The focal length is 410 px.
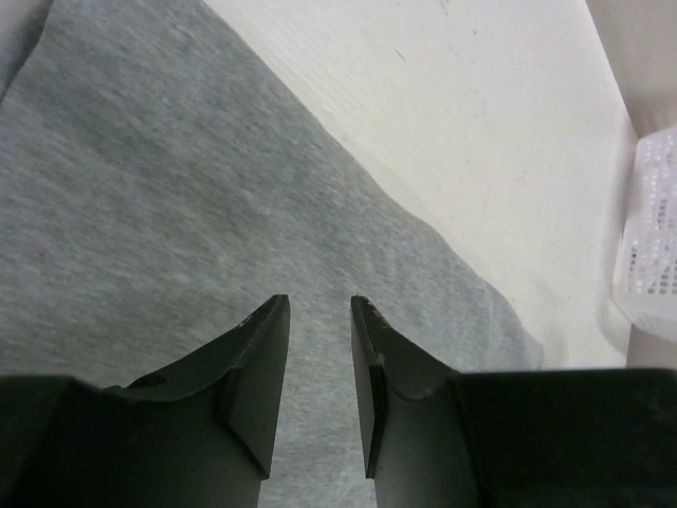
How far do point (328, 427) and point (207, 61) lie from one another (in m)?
0.193

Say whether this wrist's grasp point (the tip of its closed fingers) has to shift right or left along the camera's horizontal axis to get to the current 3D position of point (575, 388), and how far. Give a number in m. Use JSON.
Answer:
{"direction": "right", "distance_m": 0.025}

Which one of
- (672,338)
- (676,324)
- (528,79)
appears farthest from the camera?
(672,338)

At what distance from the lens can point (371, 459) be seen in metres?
0.089

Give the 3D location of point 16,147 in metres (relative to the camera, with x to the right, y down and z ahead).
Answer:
(-0.101, -0.036, 0.131)

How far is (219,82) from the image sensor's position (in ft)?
0.576

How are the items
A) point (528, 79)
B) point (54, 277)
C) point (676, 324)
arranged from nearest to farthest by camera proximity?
point (54, 277), point (528, 79), point (676, 324)

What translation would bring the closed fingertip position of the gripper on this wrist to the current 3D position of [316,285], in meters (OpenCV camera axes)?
(-0.003, -0.003, 0.068)

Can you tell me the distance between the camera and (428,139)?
27.9 centimetres

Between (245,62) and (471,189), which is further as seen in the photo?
(471,189)

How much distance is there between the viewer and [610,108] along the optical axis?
0.555m

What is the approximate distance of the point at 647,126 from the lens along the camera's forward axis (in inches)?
25.67

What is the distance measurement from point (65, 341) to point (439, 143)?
0.248 m

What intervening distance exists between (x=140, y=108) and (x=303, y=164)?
0.079 meters

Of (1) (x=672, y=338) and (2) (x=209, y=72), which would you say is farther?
(1) (x=672, y=338)

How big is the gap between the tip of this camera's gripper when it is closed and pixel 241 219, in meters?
0.062

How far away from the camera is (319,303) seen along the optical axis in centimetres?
22.0

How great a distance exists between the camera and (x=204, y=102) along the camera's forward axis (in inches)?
6.76

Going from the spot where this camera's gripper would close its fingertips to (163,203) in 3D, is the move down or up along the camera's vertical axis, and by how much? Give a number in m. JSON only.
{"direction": "up", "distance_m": 0.039}

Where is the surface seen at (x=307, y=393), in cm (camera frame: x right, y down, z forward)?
(-1.2, 7.1, 21.9)

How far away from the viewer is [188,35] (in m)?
0.166

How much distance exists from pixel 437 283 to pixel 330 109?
0.454 ft

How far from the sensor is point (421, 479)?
0.055 meters

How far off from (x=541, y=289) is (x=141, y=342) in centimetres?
39.4

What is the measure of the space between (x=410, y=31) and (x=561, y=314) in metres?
0.362

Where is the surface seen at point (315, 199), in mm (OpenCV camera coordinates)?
(-8, -31, 215)

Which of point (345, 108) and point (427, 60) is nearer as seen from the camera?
point (345, 108)
